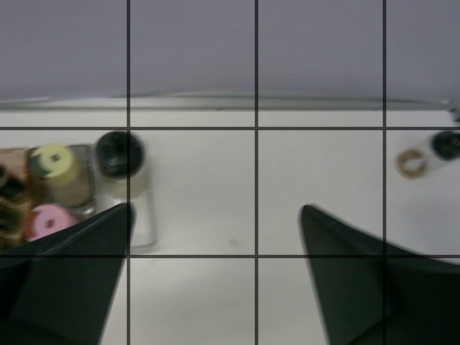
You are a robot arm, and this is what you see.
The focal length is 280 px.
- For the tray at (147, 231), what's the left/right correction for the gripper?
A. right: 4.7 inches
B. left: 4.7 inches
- B.
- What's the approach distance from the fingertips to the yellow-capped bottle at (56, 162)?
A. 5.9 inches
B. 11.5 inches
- A.
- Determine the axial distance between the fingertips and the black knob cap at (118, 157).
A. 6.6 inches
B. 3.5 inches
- A.
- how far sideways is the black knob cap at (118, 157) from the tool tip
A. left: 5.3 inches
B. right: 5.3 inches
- A.
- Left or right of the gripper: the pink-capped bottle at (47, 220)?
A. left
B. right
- A.
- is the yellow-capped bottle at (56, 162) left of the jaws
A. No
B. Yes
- B.
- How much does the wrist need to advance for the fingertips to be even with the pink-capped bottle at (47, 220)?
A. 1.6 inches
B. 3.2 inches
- B.
